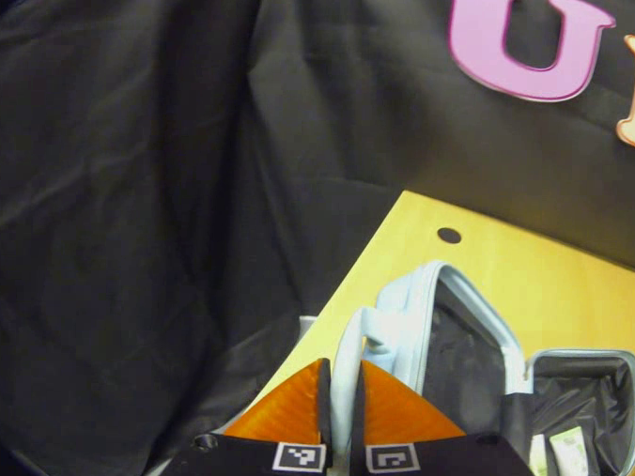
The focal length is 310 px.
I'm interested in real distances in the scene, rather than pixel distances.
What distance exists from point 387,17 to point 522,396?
29.02 inches

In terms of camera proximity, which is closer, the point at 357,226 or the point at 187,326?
the point at 187,326

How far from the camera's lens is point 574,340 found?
0.348m

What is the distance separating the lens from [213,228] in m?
0.680

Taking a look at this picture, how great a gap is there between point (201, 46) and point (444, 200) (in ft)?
2.188

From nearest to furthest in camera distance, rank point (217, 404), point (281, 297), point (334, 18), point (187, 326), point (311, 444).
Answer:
1. point (311, 444)
2. point (334, 18)
3. point (187, 326)
4. point (217, 404)
5. point (281, 297)

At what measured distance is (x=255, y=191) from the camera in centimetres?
78.9

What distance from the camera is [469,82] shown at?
0.460m

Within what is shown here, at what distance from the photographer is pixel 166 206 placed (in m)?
0.515

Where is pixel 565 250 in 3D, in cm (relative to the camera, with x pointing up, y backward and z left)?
(-3.3, -53.8, -59.0)

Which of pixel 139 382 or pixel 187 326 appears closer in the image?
pixel 139 382

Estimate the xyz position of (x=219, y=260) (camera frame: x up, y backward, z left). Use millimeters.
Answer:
(-66, -750, 256)

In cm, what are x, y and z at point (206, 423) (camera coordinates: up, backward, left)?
(-64.4, -71.4, 36.1)

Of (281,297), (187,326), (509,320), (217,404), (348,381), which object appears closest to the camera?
(348,381)

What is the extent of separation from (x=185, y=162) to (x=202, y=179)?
0.222 ft

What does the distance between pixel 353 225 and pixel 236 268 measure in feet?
1.202

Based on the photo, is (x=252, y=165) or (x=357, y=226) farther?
(x=357, y=226)

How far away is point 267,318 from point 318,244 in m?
0.365

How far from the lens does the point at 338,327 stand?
41.7 centimetres

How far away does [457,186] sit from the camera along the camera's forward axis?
0.643 m

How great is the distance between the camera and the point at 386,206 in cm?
79.1

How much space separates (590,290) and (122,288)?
3.081 ft

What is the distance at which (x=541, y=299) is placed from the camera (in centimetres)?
43.5
